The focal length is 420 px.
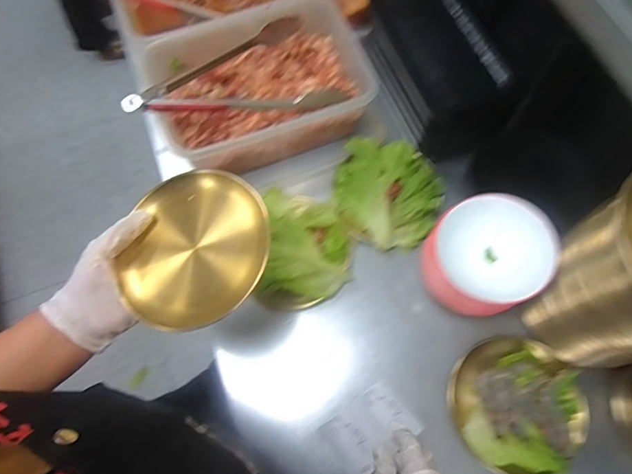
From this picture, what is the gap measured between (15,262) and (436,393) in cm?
163.9

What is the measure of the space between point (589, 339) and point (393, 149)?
369 millimetres

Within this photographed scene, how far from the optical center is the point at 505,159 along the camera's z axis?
649 millimetres

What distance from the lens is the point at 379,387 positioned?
546 mm

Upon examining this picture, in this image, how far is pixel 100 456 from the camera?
0.853 ft

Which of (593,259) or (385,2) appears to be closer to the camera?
(593,259)

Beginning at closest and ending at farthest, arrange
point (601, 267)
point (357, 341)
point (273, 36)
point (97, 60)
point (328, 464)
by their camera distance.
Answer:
point (601, 267) → point (328, 464) → point (357, 341) → point (273, 36) → point (97, 60)

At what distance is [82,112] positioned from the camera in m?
1.698

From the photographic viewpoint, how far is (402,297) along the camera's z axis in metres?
0.595

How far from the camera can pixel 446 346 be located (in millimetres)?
565

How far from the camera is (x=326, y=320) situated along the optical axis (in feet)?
1.941

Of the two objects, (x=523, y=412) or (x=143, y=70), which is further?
(x=143, y=70)

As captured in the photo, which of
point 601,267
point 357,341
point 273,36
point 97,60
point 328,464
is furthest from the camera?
point 97,60

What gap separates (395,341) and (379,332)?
0.024 metres

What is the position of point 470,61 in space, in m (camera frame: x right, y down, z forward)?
(0.218, -0.247, 0.585)

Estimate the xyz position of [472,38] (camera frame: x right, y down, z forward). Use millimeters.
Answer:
(226, -286, 596)

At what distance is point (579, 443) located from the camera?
1.652 ft

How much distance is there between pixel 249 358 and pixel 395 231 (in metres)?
0.277

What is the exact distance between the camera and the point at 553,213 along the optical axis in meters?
0.671

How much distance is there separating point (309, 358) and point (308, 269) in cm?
12.3

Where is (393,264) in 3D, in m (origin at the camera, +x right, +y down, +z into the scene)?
(0.115, 0.040, 0.609)

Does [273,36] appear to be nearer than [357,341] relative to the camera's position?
No

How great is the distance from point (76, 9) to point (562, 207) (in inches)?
70.22
